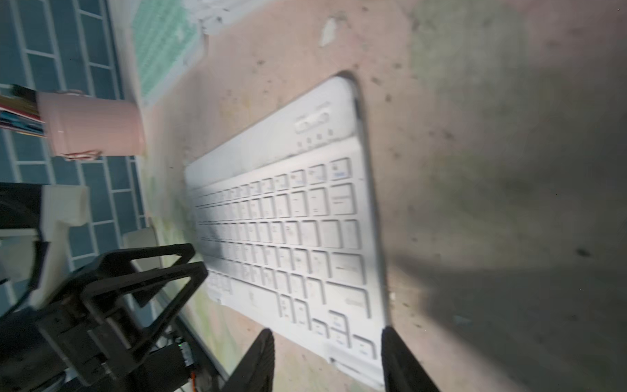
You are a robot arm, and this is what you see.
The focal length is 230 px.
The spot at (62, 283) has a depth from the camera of 17.2 centimeters.
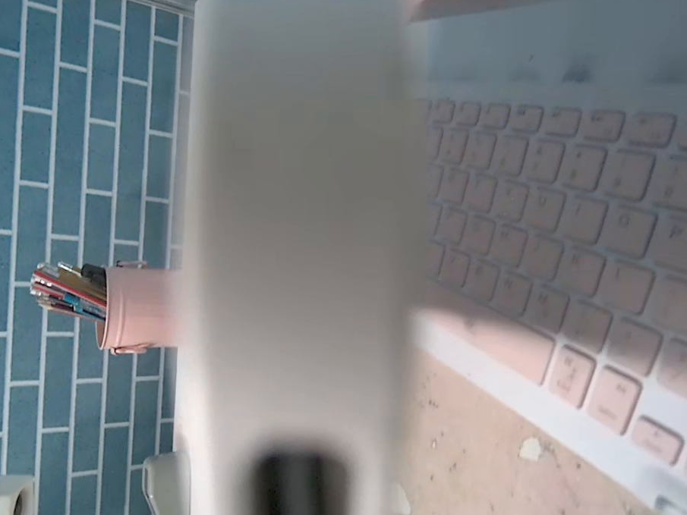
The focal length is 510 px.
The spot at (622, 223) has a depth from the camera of 20.0 centimeters.
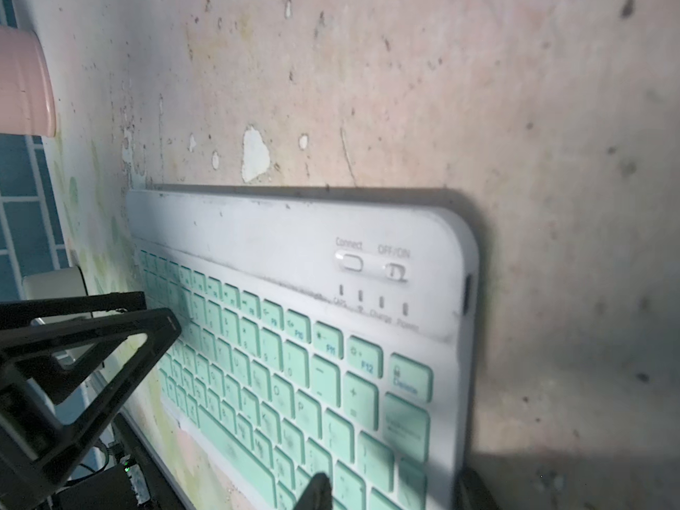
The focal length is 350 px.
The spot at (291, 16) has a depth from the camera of 11.4 centimeters.
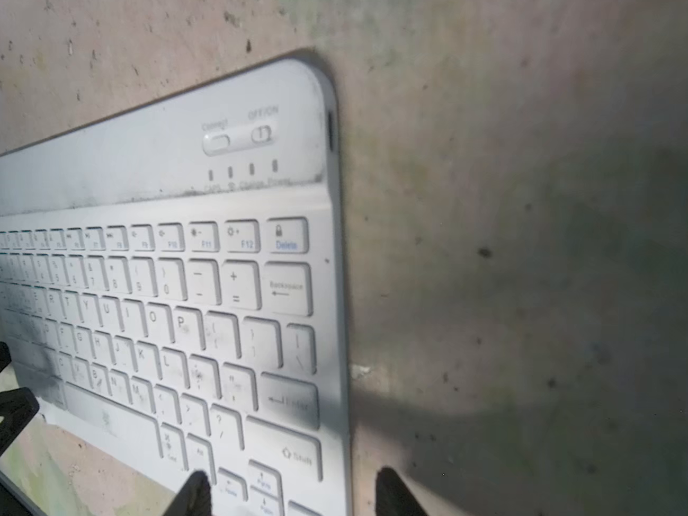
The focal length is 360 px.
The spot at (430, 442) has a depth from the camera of 9.8 centimeters.
